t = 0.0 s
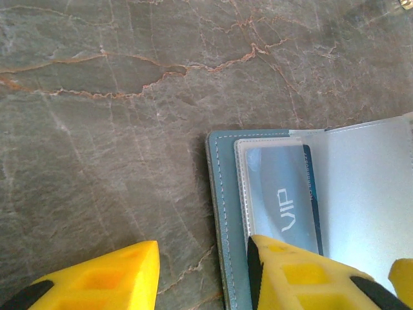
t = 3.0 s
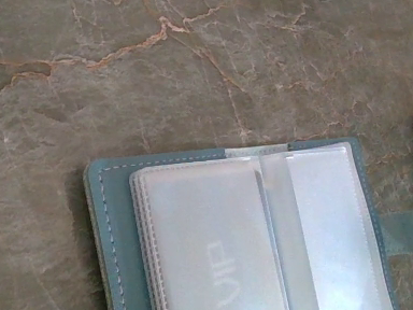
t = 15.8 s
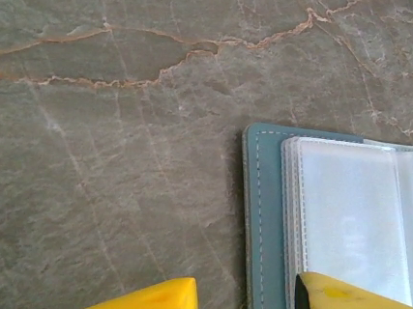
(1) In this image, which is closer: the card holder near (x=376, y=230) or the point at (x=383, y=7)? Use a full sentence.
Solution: When the card holder near (x=376, y=230) and the point at (x=383, y=7) are compared by distance to the camera, the closer is the card holder near (x=376, y=230).
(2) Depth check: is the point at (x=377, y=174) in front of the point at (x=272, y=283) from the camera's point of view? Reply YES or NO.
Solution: NO
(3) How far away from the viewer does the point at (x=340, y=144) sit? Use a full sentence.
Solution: Relative to the camera, the point at (x=340, y=144) sits at a depth of 134 mm.
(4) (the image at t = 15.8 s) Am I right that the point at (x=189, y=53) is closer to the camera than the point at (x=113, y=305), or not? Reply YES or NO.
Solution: NO
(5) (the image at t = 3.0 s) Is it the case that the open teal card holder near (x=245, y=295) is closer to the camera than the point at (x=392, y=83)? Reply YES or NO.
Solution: YES
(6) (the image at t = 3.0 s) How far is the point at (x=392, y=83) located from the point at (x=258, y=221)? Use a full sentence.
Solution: Taking depth into account, the point at (x=392, y=83) and the point at (x=258, y=221) are 185 mm apart.
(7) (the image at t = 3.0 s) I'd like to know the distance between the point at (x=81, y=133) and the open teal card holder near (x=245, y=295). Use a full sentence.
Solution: The distance of the point at (x=81, y=133) from the open teal card holder near (x=245, y=295) is about 75 mm.
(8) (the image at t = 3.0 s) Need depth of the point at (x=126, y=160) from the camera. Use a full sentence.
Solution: The picture puts the point at (x=126, y=160) at a depth of 124 mm.
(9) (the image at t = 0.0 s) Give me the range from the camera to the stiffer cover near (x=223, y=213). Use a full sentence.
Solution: The distance from the camera to the stiffer cover near (x=223, y=213) is 109 mm.
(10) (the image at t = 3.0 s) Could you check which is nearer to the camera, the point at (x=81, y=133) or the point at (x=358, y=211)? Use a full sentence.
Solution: Of the point at (x=81, y=133) and the point at (x=358, y=211), nearest the camera position is the point at (x=81, y=133).
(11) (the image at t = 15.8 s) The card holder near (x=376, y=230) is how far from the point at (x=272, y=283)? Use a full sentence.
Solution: Measured point to point, the point at (x=272, y=283) and the card holder near (x=376, y=230) are 50 mm apart.
